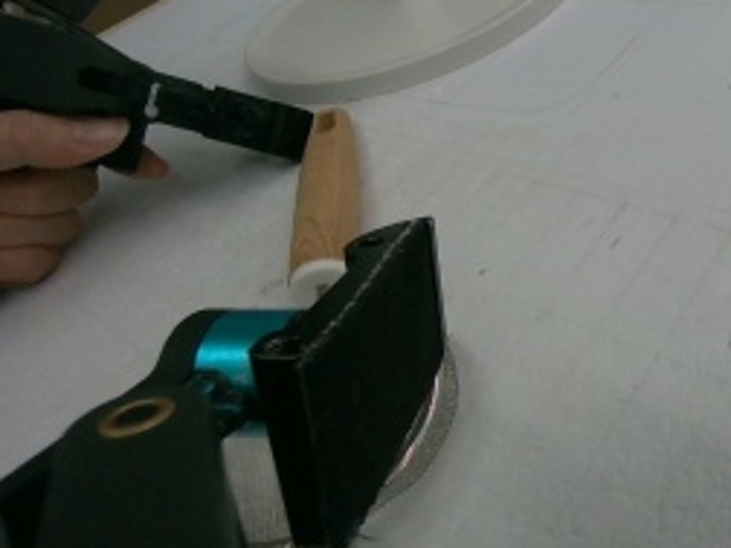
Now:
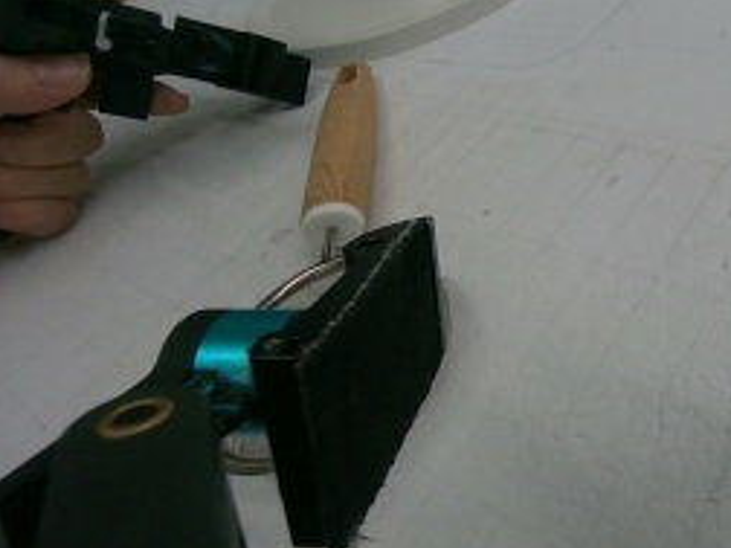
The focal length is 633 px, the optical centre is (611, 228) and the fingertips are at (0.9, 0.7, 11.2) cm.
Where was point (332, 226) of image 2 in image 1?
[322, 283]
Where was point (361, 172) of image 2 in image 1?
[349, 226]
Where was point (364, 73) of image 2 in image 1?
[342, 121]
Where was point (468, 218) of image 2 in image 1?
[464, 277]
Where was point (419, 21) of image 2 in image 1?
[421, 59]
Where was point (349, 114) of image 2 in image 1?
[332, 165]
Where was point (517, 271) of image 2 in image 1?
[514, 338]
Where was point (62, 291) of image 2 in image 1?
[40, 343]
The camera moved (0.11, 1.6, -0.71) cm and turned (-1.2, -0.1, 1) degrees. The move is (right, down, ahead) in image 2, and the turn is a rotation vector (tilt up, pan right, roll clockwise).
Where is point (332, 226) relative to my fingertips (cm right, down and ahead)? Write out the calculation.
Match in image 1: (322, 283)
Lens distortion: small
With the camera's turn undone = (322, 283) rotated by (1.2, 0.1, -1) degrees = (325, 275)
Parallax in y = 275 − 226 = 49 px
Pixels from centre = 275 − 228 = 47 px
Depth = (focal length × move down − pixels from centre × move ahead) ÷ parallax = (633 × 1.6 − 47 × (-0.71)) ÷ 49 = (1012.8 − (-33.37)) ÷ 49 = 1046.17 ÷ 49 = 21.4 cm
Right of the camera = (x − centre x) × depth ÷ focal length = (332 − 611) × 21.4 ÷ 633 = -9.4 cm
Down from the camera = (y − centre y) × depth ÷ focal length = (226 − 228) × 21.4 ÷ 633 = -0.1 cm
Offset = (right, down, depth) − fingertips = (-9.4, -0.1, 21.4) − (0.9, 0.7, 11.2) = (-10.3, -0.8, 10.2) cm
Between the fingers? no
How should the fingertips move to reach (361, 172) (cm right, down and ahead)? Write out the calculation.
Match in image 1: (349, 226)
Lens distortion: small
With the camera's turn undone = (349, 226) rotated by (1.2, 0.1, -1) degrees = (350, 217)
Parallax in y = 217 − 172 = 45 px
Pixels from centre = 217 − 228 = -11 px
Depth = (focal length × move down − pixels from centre × move ahead) ÷ parallax = (633 × 1.6 − (-11) × (-0.71)) ÷ 45 = (1012.8 − 7.81) ÷ 45 = 1004.99 ÷ 45 = 22.3 cm
Right of the camera = (x − centre x) × depth ÷ focal length = (361 − 611) × 22.3 ÷ 633 = -8.8 cm
Down from the camera = (y − centre y) × depth ÷ focal length = (172 − 228) × 22.3 ÷ 633 = -2.0 cm
Offset = (right, down, depth) − fingertips = (-8.8, -2.0, 22.3) − (0.9, 0.7, 11.2) = (-9.7, -2.7, 11.1) cm
Between the fingers? no
